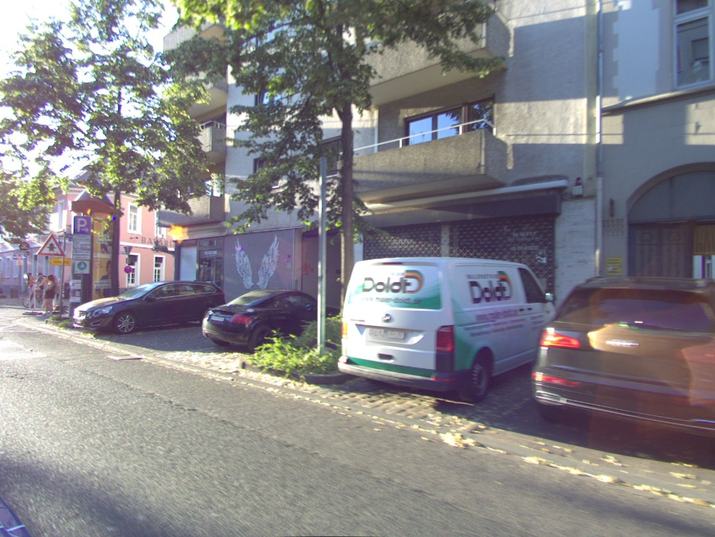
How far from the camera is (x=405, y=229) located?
45.0 ft

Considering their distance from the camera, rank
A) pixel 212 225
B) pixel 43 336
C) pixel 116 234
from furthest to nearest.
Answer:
pixel 212 225
pixel 116 234
pixel 43 336

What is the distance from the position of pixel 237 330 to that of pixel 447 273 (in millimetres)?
5209

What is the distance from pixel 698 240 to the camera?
10.0m

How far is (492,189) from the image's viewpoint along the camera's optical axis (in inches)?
467

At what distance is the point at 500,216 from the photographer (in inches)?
455

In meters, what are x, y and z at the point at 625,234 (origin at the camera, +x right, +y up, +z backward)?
(5.93, 0.74, -10.22)

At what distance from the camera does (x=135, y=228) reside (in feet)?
118

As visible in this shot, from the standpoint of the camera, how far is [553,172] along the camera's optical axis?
11.2 m

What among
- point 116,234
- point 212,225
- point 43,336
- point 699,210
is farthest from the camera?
point 212,225

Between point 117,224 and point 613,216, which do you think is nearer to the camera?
point 613,216

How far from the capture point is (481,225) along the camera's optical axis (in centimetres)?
1221

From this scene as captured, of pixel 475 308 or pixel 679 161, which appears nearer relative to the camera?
pixel 475 308

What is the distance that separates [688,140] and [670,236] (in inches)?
77.1

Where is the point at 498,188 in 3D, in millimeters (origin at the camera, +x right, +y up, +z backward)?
(3690, 2049, -11916)

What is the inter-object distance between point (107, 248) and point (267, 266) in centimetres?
628

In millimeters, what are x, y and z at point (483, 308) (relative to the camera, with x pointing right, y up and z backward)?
(1646, -517, -5964)

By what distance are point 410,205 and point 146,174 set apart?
27.2 feet

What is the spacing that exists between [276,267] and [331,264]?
252cm

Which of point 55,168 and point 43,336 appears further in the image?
point 55,168

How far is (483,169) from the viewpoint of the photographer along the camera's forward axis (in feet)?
35.4

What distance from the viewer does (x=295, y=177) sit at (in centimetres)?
1006

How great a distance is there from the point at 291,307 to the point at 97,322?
5.81 metres
